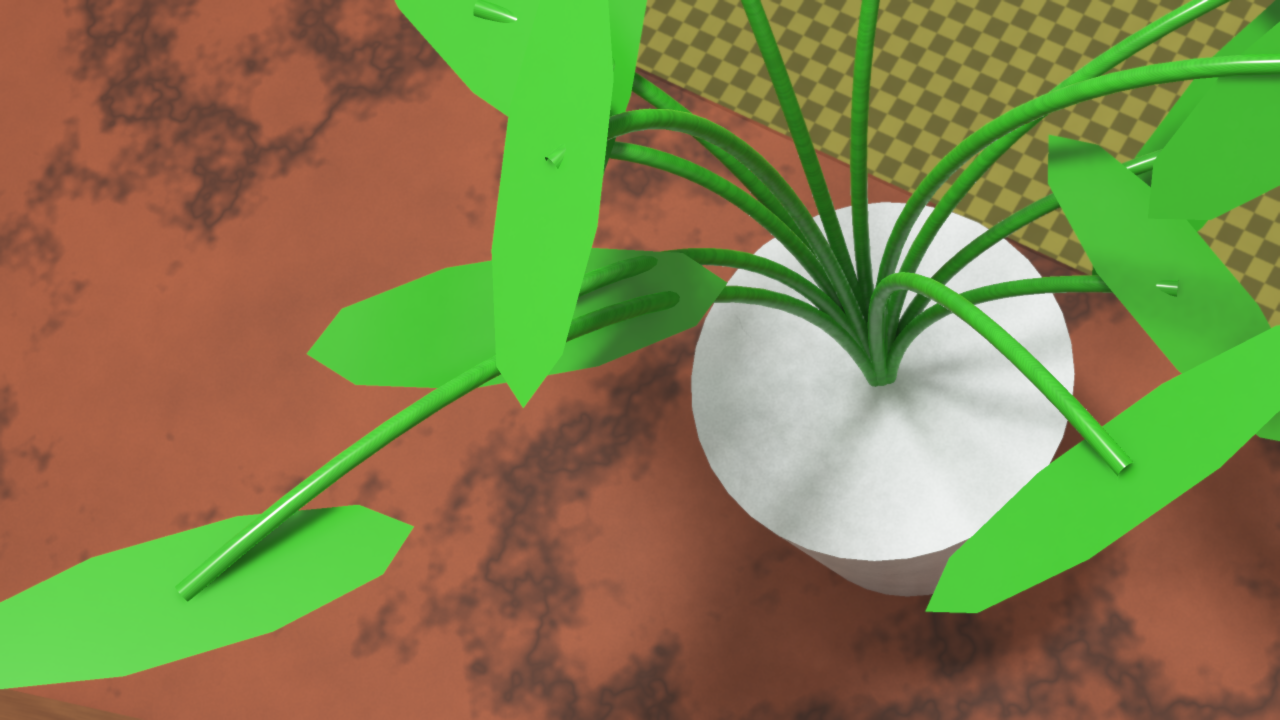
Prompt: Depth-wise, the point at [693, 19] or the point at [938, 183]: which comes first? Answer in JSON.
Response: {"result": "point at [938, 183]"}

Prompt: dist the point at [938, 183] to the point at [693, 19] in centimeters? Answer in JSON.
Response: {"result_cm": 108.0}

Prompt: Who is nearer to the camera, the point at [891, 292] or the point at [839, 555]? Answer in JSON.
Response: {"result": "point at [891, 292]"}

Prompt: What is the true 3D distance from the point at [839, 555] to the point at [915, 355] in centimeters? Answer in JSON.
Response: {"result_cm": 6.0}

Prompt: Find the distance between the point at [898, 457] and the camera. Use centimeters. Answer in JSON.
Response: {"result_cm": 59.8}

